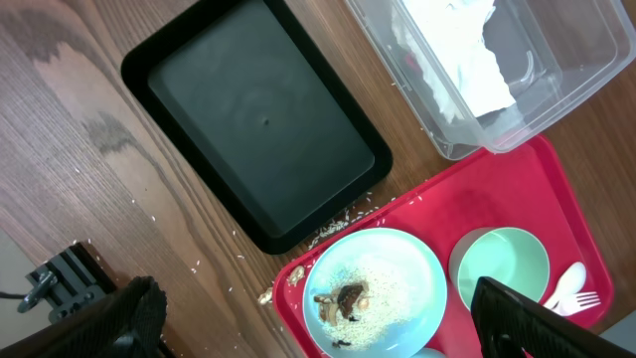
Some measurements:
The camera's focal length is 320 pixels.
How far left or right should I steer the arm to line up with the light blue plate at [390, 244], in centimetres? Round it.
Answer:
Roughly 9 centimetres to the right.
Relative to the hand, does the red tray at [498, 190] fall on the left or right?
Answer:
Right for the red tray at [498, 190].
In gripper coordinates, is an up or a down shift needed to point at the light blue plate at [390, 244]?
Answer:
You'd move down.
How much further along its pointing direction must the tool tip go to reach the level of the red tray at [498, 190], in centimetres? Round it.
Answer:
Estimated 31 centimetres.
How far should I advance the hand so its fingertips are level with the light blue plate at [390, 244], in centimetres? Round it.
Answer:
The light blue plate at [390, 244]: 27 centimetres.
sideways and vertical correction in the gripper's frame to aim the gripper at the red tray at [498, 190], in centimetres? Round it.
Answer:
Go 24 centimetres to the right and 13 centimetres down.
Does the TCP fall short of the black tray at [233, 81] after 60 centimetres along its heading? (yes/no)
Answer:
no
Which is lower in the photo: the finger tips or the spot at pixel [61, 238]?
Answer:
The finger tips are lower in the photo.
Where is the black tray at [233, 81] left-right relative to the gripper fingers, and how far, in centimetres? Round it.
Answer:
About 10 centimetres to the left, I think.
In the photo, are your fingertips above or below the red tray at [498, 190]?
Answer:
In the photo, the fingertips are below the red tray at [498, 190].
